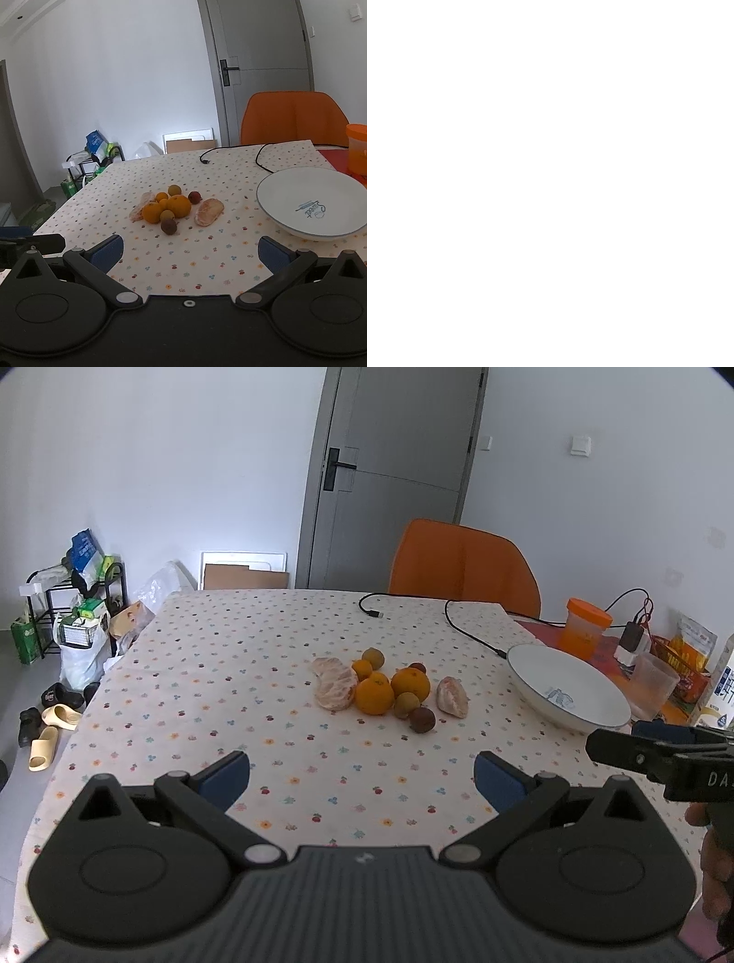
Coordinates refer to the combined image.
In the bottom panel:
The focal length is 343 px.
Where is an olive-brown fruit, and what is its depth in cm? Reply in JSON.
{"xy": [406, 704], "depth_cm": 32.9}
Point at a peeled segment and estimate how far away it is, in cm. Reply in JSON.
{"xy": [451, 697], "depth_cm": 35.5}
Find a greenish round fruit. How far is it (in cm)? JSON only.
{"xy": [373, 657], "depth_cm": 40.6}
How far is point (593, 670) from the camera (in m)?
0.450
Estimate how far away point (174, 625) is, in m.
0.431
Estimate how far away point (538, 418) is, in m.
1.019
